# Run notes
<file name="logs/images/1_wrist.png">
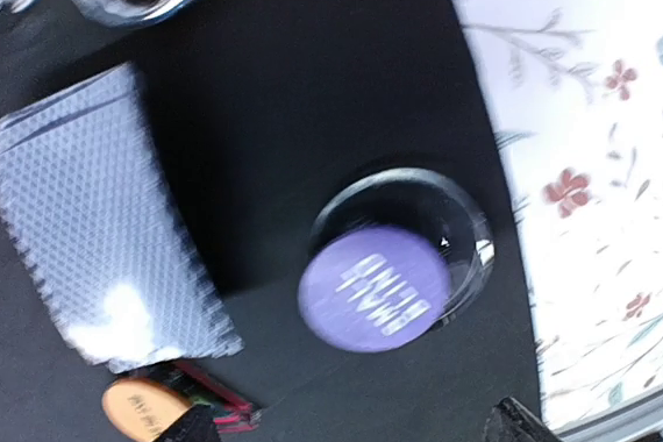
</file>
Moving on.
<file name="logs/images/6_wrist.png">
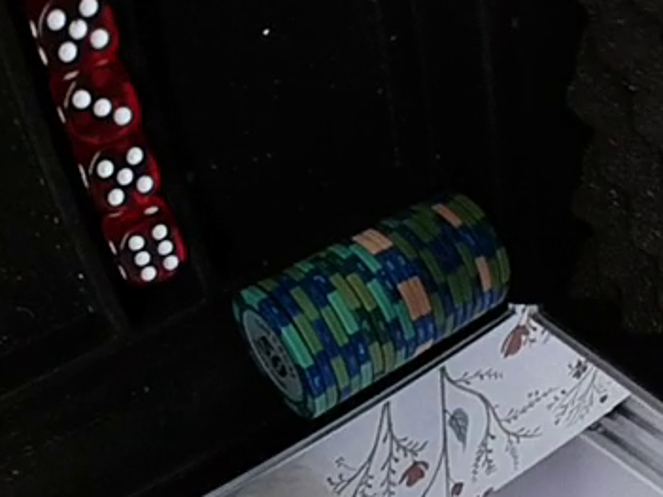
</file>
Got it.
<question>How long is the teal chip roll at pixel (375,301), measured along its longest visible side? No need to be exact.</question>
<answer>7 cm</answer>
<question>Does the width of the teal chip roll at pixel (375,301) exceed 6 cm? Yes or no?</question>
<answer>No</answer>
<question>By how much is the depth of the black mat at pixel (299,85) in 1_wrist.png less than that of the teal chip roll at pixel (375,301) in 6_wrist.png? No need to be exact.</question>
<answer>5 cm</answer>
